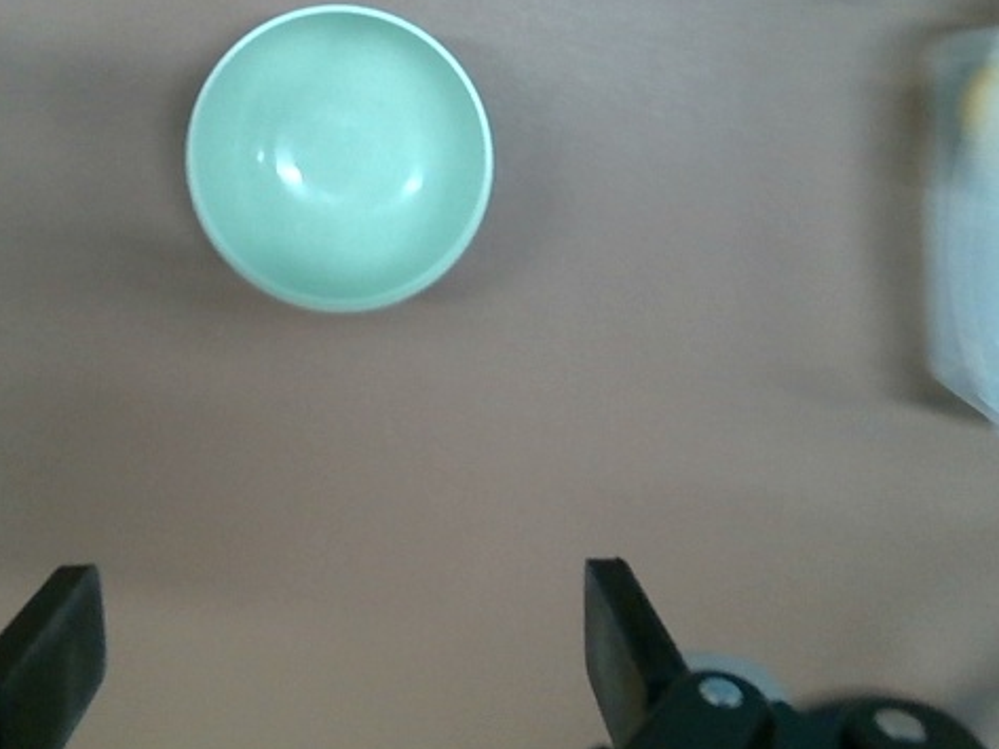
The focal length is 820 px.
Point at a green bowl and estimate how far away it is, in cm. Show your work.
Location: (341, 144)
Endpoints: (186, 159), (491, 159)
Size in pixels = 491 - 186 = 305 px
Real size ≈ 13.6 cm
Depth = focal length × real size / size in pixels = 820 × 13.6 / 305 = 36.6 cm
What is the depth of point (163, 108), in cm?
41.4
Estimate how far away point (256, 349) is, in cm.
44.5
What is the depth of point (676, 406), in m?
0.45
